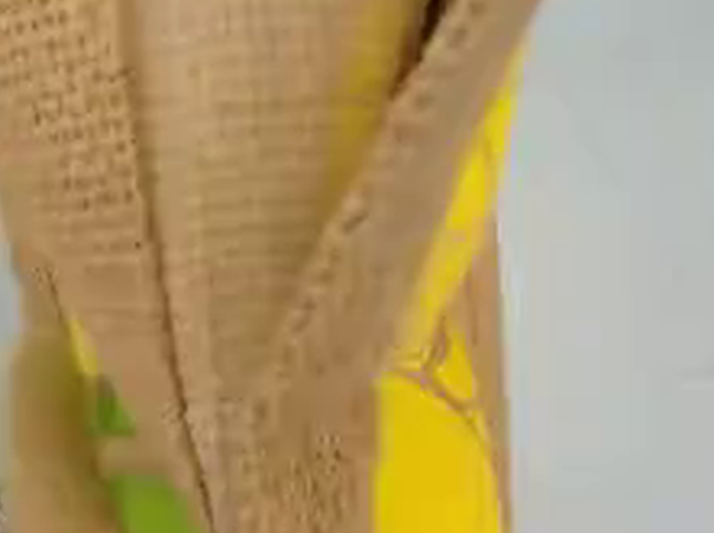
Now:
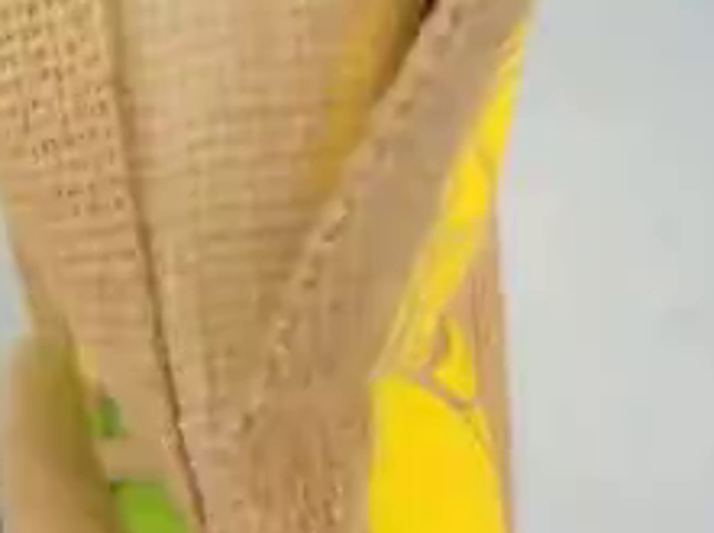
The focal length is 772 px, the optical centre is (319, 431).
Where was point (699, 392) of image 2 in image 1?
out of view
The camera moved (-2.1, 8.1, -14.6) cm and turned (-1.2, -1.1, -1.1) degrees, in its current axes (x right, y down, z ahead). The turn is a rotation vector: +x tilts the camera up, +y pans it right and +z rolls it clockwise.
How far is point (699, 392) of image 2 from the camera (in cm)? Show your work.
Same point in image 1: out of view, so can't triangulate
Depth by eye ≈ 113.8 cm
